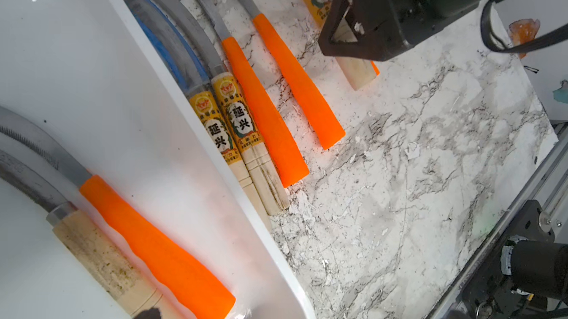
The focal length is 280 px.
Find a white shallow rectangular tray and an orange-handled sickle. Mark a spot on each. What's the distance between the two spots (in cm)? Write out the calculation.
White shallow rectangular tray: pixel (11, 25), depth ≈ 21.3 cm
Orange-handled sickle: pixel (197, 289), depth ≈ 22.9 cm
Gap in the image plane ≈ 23.5 cm
Depth gap = 22.9 − 21.3 = 1.6 cm
Total distance = √(gap in the image plane² + depth gap²) = √(23.5² + 1.6²) = 23.6 cm
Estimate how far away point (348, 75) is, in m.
0.311
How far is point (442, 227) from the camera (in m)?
0.360
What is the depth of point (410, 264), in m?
0.334
